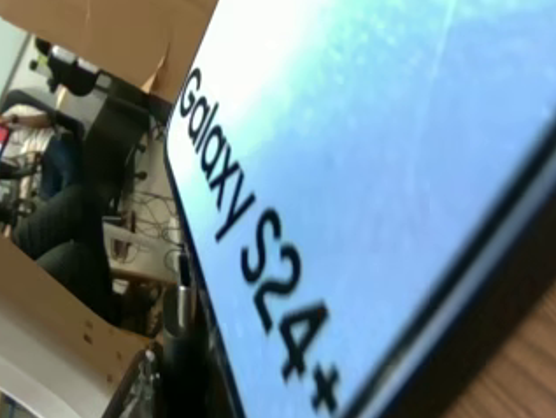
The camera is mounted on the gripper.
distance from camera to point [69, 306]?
Approximately 31.4 cm

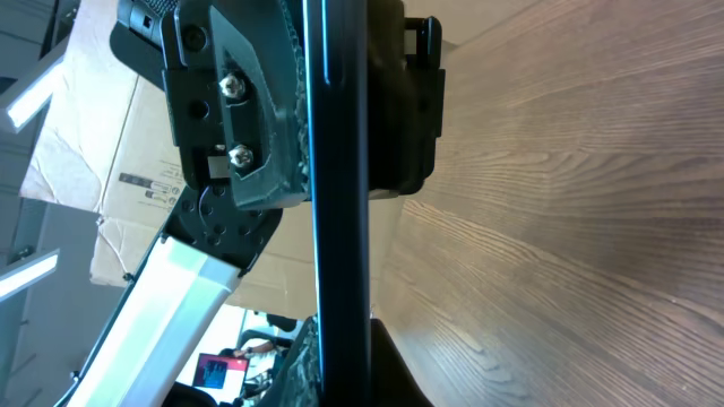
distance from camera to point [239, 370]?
Approximately 273.9 cm

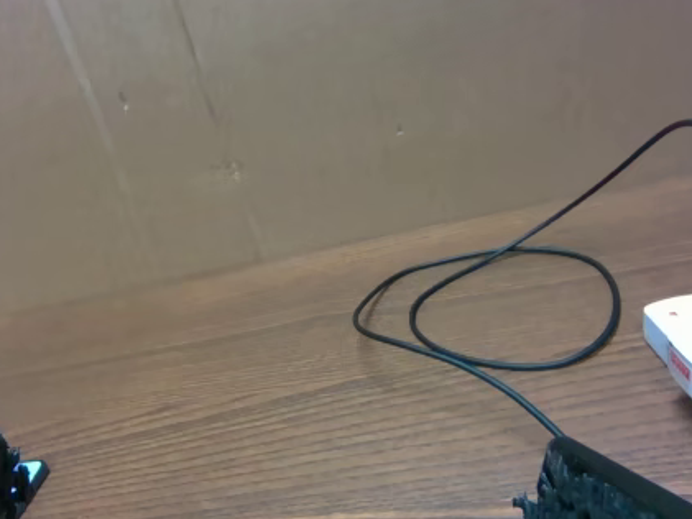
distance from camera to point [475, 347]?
Approximately 40.5 cm

